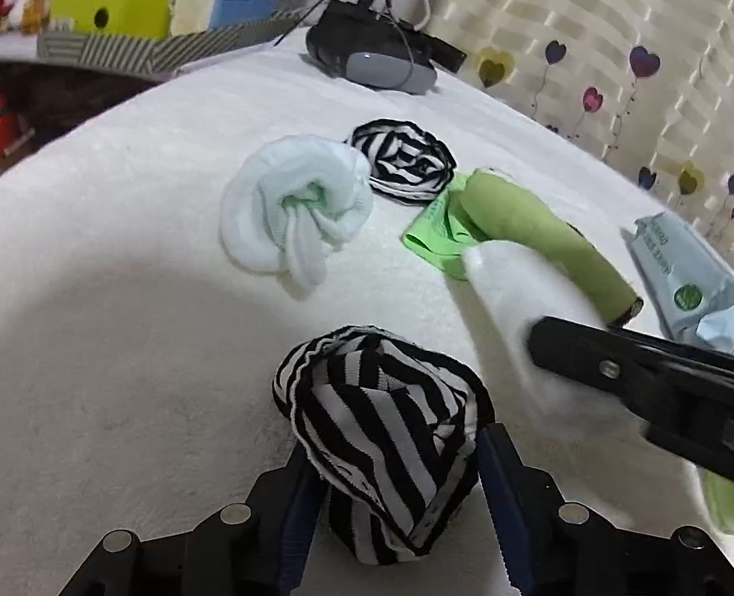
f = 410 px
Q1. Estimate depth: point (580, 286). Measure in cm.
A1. Roughly 17.9 cm.

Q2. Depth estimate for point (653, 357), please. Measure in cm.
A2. It's 9.0 cm away.

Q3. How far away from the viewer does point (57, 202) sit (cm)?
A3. Maybe 15.9 cm.

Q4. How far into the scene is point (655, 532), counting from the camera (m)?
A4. Roughly 0.129 m from the viewpoint.

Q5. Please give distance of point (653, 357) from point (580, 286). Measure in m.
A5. Estimated: 0.096 m.

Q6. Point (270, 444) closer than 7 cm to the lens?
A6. No

